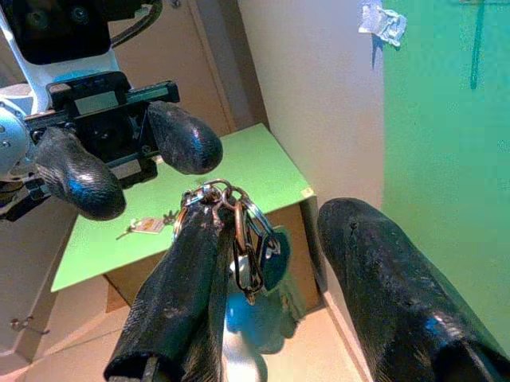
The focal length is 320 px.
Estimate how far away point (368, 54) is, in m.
0.31
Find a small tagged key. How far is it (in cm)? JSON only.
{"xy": [275, 256], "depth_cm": 11.1}
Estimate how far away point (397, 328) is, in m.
0.06
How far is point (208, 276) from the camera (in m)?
0.07
